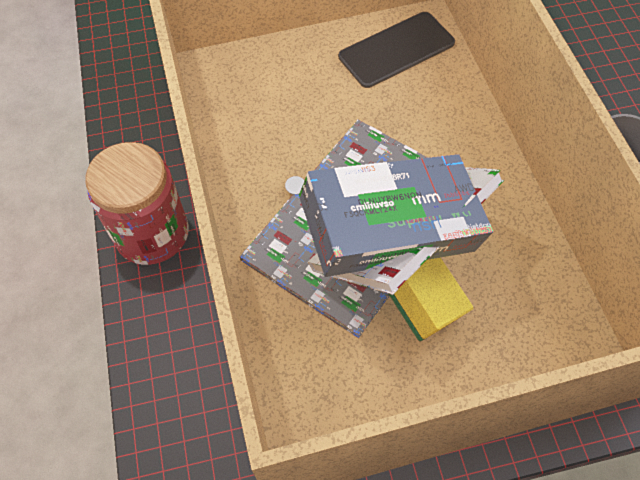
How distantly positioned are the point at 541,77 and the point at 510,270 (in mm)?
213

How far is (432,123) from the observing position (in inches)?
34.14

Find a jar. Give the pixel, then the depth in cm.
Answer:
[137,202], 67.5 cm

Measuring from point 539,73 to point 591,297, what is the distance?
0.249 m

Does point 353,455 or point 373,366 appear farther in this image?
point 373,366

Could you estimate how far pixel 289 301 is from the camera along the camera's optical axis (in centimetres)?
75.3

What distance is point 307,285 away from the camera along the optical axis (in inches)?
29.52

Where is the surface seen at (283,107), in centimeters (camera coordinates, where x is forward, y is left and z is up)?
(88.3, 4.6, 16.9)

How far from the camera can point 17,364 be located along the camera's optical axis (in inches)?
63.04

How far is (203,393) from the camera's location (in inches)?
27.88

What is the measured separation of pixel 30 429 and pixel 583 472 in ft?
3.938

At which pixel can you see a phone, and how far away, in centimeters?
[396, 49], 91.7 centimeters

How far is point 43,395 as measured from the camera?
156.5 cm

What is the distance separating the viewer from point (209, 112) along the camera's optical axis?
2.889ft

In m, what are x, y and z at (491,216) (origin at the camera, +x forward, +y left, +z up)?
(0.801, -0.198, 0.027)

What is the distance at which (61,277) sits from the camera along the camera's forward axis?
5.602 ft

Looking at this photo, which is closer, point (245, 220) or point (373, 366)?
point (373, 366)

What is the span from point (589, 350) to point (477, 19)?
43.2cm

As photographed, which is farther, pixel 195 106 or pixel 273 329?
pixel 195 106
